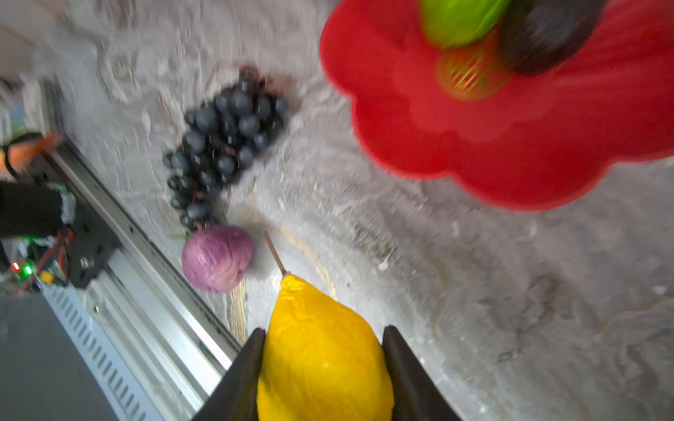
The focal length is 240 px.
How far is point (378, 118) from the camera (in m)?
0.192
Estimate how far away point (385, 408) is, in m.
0.064
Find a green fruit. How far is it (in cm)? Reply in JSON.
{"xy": [457, 22], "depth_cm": 18.0}
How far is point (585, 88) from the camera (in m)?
0.180
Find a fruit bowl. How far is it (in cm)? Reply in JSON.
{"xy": [527, 145], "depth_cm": 18.3}
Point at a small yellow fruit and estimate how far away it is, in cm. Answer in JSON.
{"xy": [324, 374], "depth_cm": 6.9}
